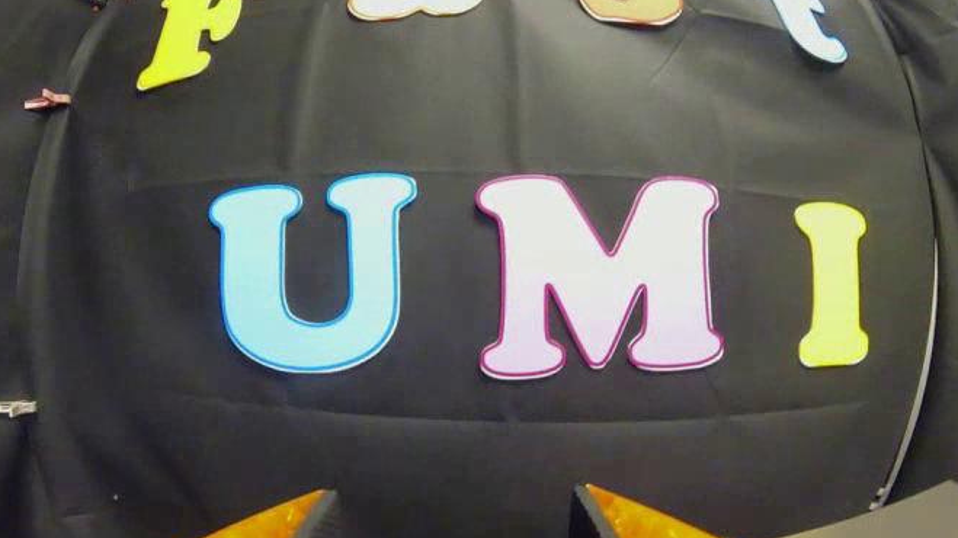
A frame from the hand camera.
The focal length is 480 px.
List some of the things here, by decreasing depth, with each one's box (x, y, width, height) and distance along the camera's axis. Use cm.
- blue letter U: [209, 173, 208, 201]; 69.3 cm
- pink letter M: [475, 174, 249, 206]; 66.5 cm

